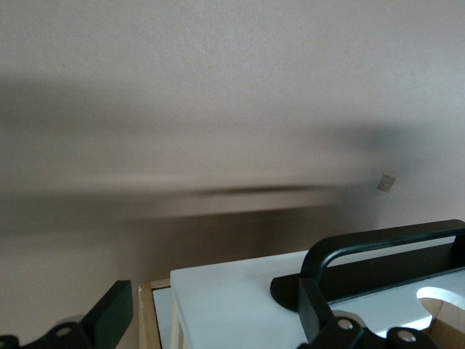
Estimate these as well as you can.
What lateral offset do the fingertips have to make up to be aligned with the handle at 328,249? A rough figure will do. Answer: right: 7cm
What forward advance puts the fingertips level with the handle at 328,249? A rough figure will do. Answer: 1cm
